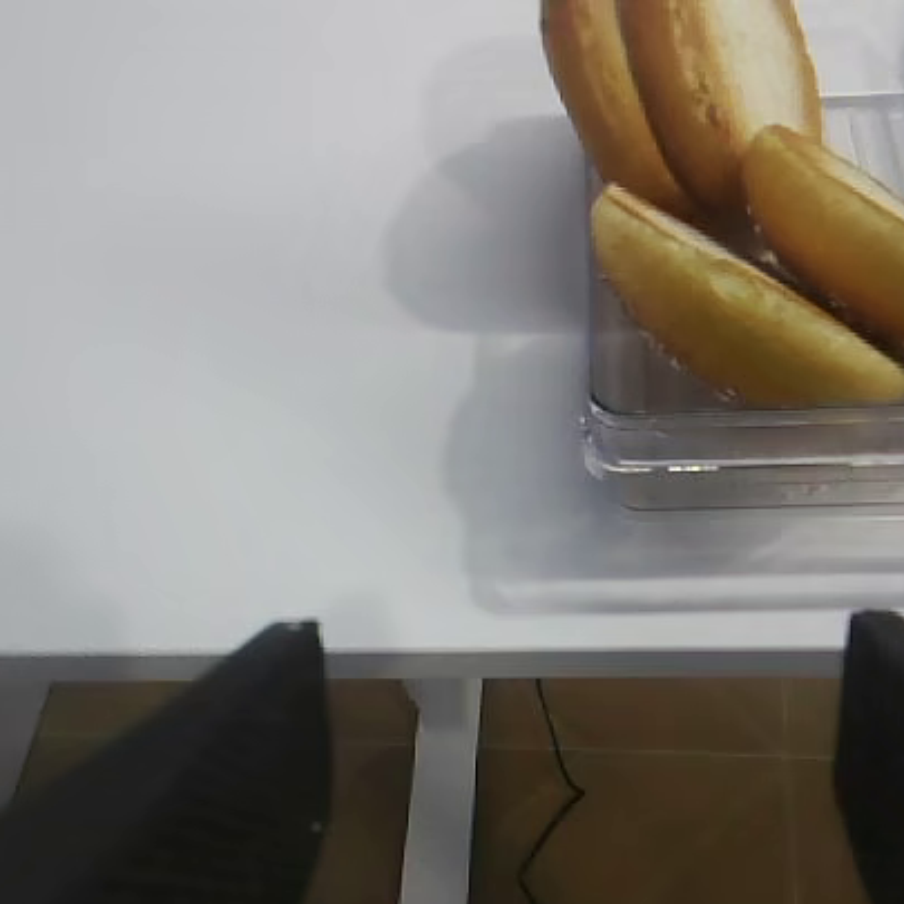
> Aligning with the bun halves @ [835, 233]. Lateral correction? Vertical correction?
6.5 centimetres right, then 3.0 centimetres up
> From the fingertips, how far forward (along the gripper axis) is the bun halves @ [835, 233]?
approximately 16.7 centimetres
